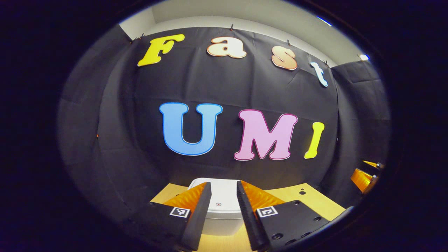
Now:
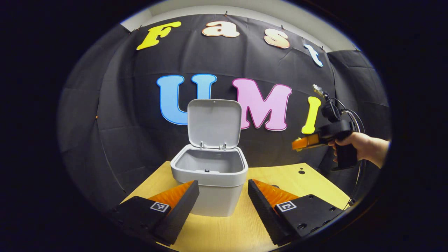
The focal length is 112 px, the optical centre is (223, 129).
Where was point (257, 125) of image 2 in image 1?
[262, 156]
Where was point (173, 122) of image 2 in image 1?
[177, 152]
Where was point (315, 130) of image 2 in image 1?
[317, 154]
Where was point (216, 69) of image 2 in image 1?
[222, 98]
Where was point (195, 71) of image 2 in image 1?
[200, 99]
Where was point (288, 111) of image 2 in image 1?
[292, 140]
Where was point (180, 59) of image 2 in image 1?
[184, 83]
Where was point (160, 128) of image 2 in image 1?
[164, 154]
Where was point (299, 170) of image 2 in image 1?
[300, 191]
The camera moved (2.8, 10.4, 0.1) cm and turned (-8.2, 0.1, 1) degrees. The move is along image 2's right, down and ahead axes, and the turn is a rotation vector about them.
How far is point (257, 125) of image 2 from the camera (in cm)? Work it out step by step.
Same point in image 1: (262, 156)
Lens distortion: too large to triangulate
Depth ≈ 61.4 cm
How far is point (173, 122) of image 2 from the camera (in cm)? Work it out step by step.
Same point in image 1: (177, 152)
Lens distortion: too large to triangulate
Depth ≈ 57.7 cm
